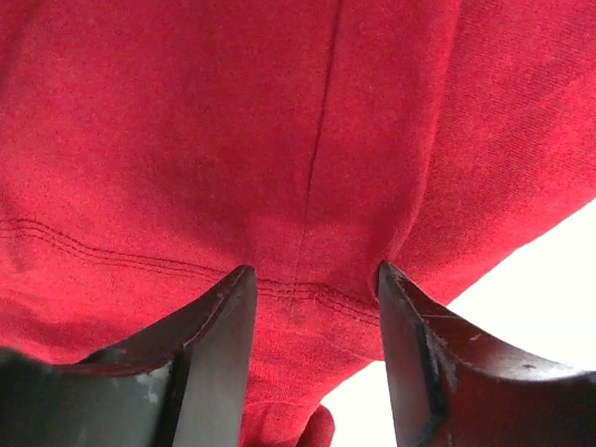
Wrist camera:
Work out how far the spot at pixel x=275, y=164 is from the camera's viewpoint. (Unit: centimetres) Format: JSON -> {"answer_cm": 13.3}
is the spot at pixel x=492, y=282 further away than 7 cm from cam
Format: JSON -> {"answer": true}
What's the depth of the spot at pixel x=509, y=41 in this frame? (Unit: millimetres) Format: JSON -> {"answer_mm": 102}
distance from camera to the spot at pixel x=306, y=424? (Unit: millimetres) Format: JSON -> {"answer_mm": 224}
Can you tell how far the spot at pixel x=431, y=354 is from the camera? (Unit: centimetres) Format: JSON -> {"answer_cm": 7.7}
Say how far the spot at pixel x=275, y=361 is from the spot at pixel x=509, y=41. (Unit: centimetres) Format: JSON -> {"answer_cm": 14.8}
